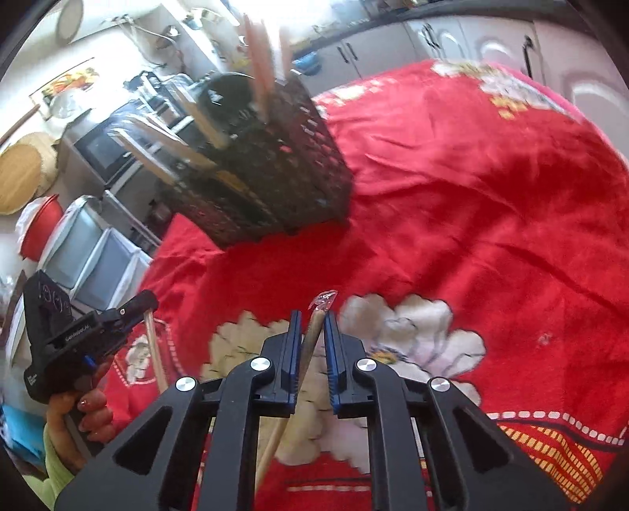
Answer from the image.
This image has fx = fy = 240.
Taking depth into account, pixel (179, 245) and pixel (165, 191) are 16.6cm apart.
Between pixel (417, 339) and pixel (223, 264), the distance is 21.3cm.
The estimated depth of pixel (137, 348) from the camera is 26.7cm.
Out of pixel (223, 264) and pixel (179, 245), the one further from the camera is pixel (179, 245).
